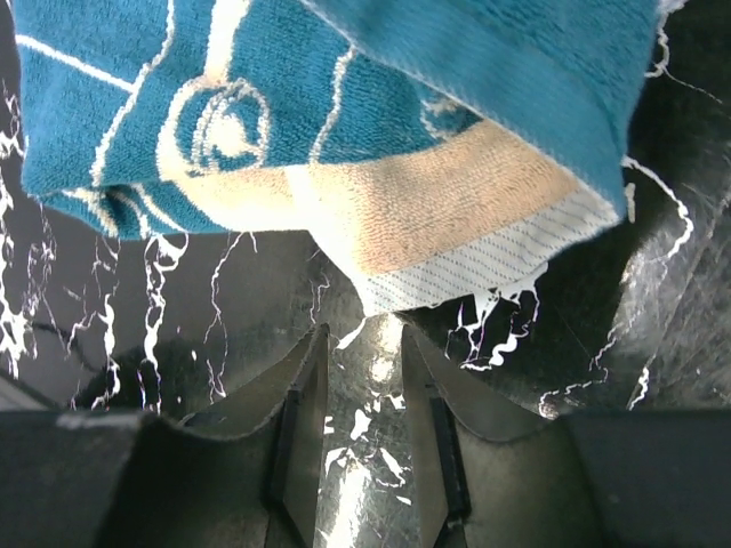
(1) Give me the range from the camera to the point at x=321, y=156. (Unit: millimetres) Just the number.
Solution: 137
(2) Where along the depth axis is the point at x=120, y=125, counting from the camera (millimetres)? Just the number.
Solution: 150
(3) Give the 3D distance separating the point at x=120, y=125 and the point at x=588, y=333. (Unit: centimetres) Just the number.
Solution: 17.0
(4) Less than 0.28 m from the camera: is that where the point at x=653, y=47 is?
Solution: Yes.
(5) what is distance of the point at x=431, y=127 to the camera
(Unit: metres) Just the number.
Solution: 0.130
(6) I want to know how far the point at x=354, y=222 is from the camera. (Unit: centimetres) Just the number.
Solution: 14.9
